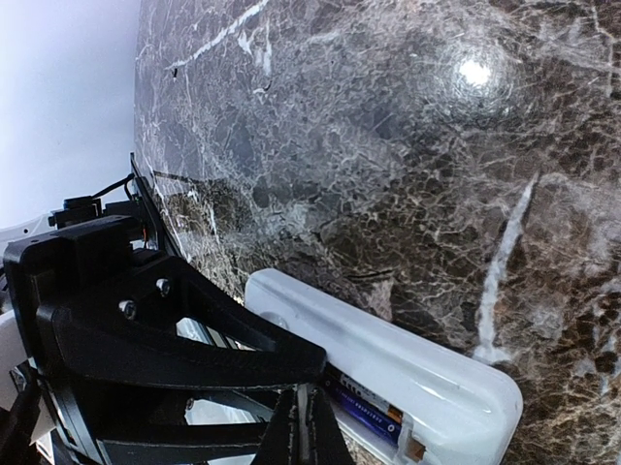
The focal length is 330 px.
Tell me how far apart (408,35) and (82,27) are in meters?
0.61

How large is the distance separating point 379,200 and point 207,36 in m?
0.18

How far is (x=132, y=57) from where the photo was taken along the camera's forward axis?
486 mm

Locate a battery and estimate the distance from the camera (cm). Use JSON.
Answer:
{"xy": [366, 405], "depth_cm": 9.4}

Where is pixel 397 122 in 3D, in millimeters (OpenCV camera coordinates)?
(28, -32, 90)

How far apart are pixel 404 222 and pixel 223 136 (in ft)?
0.45

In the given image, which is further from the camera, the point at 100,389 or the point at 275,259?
the point at 275,259

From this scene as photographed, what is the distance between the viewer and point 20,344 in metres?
0.08

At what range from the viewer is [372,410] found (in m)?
0.09

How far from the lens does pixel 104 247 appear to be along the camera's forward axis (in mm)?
107

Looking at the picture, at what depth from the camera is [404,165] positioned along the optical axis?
9.1 cm

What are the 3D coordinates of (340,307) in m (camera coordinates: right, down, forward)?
(0.014, 0.026, 0.115)

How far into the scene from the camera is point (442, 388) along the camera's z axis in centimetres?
7.1

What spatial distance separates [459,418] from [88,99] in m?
0.66

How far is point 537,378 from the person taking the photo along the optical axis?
0.06 metres

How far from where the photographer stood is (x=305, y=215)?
0.14m

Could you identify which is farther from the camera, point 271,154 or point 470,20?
point 271,154
